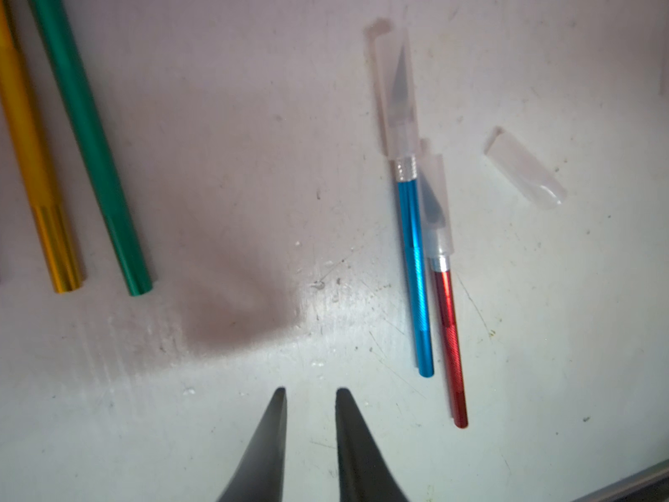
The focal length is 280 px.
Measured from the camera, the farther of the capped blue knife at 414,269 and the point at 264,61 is the capped blue knife at 414,269.
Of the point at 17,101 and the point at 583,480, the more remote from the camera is the point at 583,480.
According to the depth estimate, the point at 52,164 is 0.078 m from the camera.
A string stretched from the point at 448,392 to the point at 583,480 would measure 0.167 m.
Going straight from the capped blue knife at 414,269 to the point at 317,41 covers 0.091 m.
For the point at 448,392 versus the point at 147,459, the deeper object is the point at 448,392.
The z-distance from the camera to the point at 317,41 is 0.096 m.
